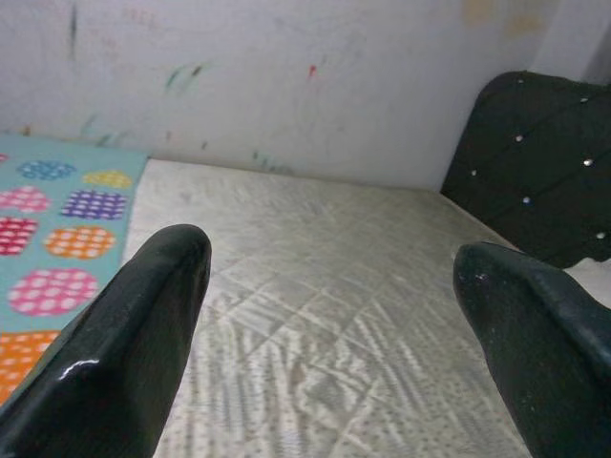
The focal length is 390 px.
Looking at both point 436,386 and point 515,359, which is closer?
point 515,359

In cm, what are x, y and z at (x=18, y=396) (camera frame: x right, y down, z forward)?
(-4.0, 2.3, 5.4)

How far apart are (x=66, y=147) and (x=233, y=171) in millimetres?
517

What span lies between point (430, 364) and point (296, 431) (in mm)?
307

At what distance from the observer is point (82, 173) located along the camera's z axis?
1075 mm

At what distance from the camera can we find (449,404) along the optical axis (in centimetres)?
64.9

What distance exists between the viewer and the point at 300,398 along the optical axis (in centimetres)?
59.3

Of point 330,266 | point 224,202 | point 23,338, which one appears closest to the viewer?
point 23,338

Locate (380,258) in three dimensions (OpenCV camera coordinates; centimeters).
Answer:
(19.2, 8.2, 106.3)

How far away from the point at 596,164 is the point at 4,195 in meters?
1.57

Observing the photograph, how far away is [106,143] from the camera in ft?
4.20

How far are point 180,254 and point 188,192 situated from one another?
112.2cm

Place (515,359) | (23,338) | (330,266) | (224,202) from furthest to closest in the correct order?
(224,202)
(330,266)
(23,338)
(515,359)

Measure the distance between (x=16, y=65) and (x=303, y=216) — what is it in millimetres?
930

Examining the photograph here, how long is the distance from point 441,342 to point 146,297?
81.4 centimetres

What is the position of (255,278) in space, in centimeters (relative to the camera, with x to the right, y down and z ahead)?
(-11.7, 10.8, 84.2)

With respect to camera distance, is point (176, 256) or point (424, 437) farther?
point (424, 437)

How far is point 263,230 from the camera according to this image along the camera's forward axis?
104.5 centimetres

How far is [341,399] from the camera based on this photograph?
0.61m

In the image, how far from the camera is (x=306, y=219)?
117.5 cm

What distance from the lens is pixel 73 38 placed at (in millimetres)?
1128

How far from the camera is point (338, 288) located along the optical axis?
0.88m

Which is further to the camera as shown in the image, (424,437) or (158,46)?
(158,46)
